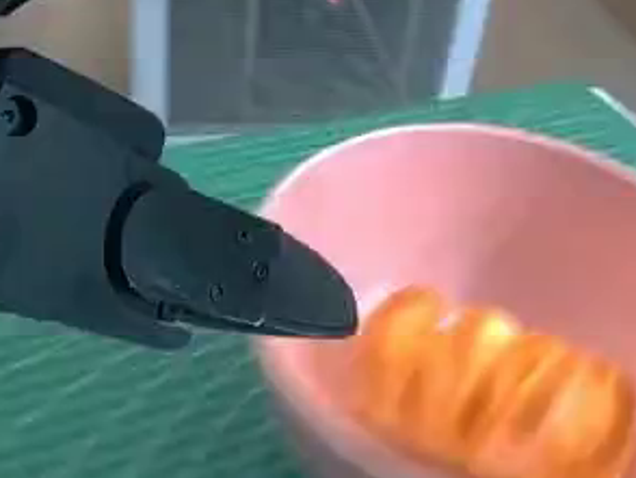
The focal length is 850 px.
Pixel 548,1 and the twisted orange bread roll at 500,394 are 2.20 m apart.
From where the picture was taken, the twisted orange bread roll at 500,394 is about 0.34 m away.
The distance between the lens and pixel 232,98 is 1.47 m.
